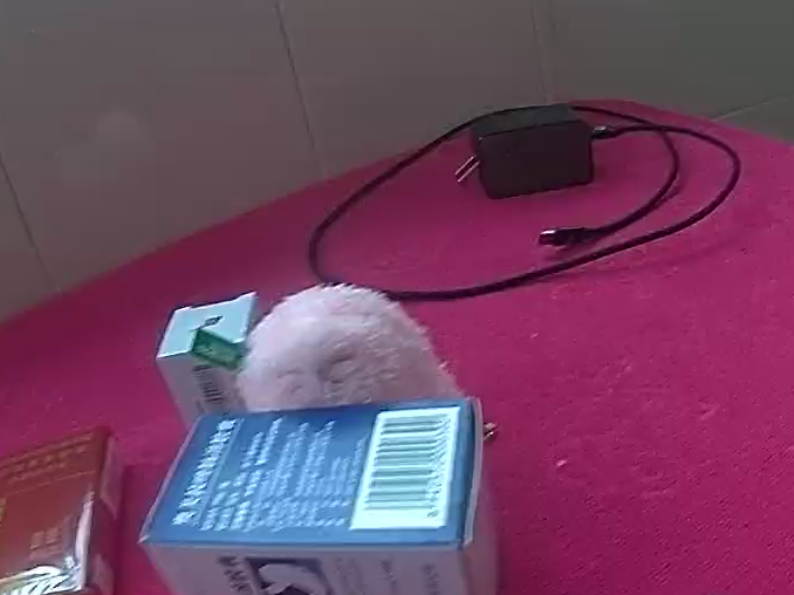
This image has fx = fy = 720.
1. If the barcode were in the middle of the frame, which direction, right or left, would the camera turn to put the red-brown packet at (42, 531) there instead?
left
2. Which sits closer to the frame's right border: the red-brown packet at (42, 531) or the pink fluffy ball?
the pink fluffy ball
